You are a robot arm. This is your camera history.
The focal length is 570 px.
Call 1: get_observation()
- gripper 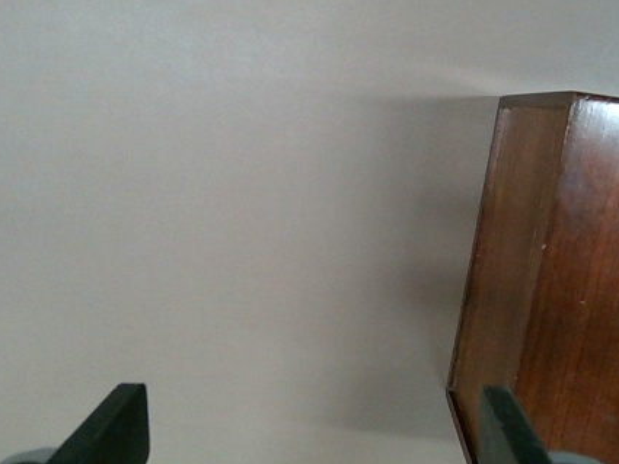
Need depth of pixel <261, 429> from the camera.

0.696 m

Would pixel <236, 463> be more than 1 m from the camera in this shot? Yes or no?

no

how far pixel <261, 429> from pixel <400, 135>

0.387 m

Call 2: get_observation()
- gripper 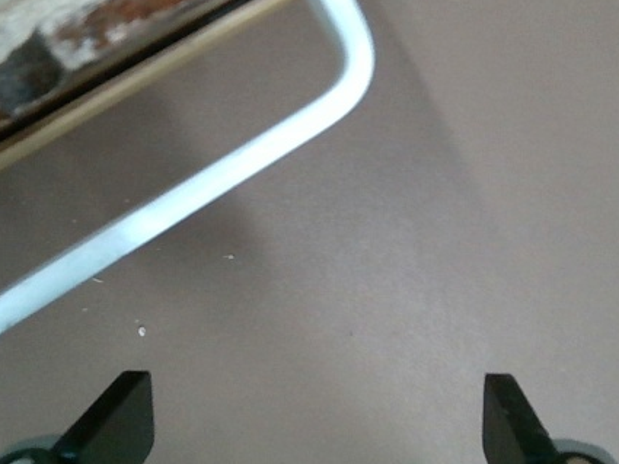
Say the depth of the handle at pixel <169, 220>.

0.278 m

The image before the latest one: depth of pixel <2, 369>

0.705 m

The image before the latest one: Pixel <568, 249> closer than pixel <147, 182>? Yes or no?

yes

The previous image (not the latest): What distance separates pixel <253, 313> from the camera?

0.664 m

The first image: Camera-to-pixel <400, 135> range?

0.605 m

